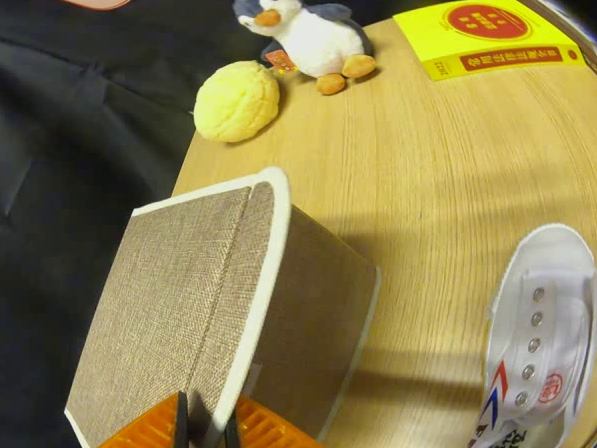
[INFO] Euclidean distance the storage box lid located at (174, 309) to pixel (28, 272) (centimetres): 83.2
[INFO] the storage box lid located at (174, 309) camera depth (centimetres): 17.1
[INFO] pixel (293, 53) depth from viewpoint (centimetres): 43.8
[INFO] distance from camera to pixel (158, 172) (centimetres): 98.6
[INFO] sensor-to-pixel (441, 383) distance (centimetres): 21.9
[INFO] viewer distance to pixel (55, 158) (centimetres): 76.6
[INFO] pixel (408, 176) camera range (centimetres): 34.0
